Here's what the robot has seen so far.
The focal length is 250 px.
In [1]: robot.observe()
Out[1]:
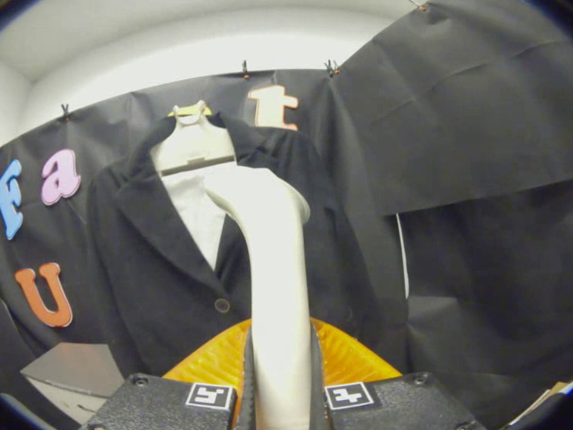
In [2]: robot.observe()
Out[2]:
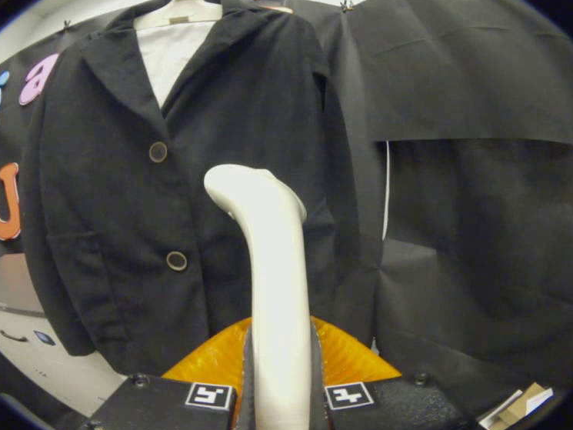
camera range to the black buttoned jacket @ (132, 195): 21.3 centimeters.
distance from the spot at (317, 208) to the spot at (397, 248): 68.6 centimeters.
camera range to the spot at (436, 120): 53.1 centimeters.
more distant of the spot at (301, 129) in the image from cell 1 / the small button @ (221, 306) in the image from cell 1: The spot at (301, 129) in the image from cell 1.
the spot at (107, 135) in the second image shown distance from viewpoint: 19.9 centimeters.
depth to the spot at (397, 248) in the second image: 82.9 centimeters.
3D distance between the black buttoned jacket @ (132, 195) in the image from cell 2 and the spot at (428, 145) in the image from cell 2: 75.0 centimeters.
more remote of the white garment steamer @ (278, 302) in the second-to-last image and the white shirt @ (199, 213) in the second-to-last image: The white shirt.
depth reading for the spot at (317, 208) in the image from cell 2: 27.0 centimeters.
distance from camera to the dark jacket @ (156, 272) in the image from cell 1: 30.1 centimeters.
